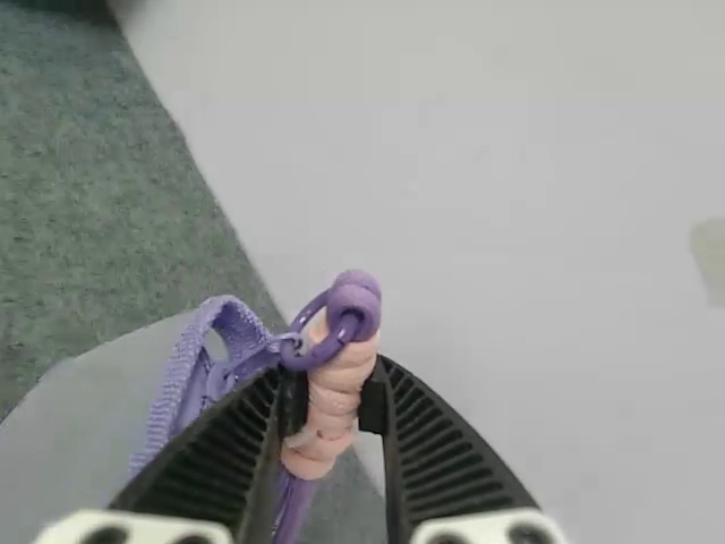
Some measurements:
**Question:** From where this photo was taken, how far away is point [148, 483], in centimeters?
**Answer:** about 8.0 centimeters

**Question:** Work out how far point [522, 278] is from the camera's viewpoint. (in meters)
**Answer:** about 0.383 meters

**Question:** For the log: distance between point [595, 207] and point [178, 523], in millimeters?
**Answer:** about 338 millimeters

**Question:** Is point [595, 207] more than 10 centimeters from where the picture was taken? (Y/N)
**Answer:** Y

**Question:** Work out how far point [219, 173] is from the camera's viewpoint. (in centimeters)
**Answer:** about 49.6 centimeters

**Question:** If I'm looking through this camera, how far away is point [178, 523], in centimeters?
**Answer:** about 7.3 centimeters

